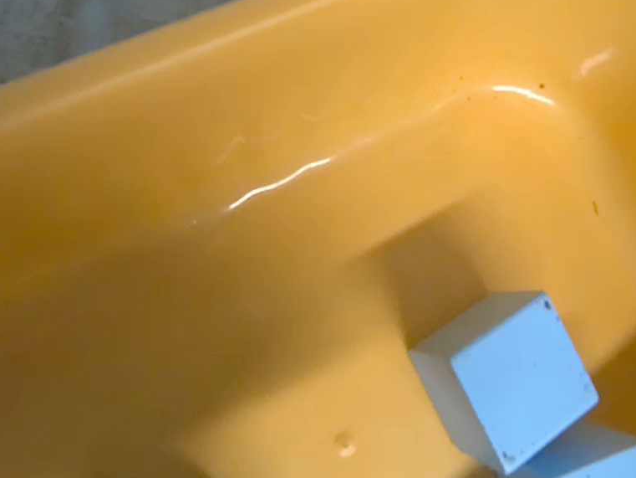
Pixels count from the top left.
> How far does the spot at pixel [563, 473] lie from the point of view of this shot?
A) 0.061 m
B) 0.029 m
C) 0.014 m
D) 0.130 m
D
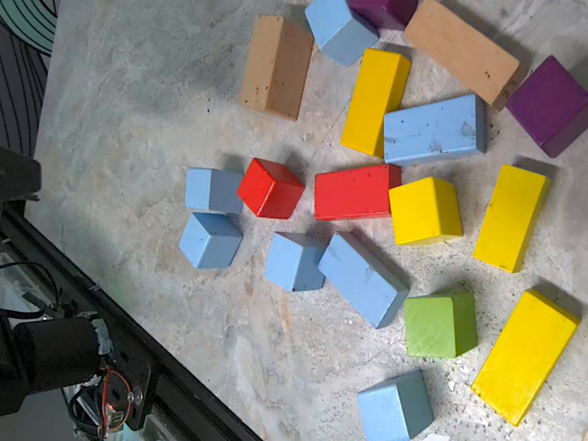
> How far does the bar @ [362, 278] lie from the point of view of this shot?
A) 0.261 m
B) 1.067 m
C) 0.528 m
A
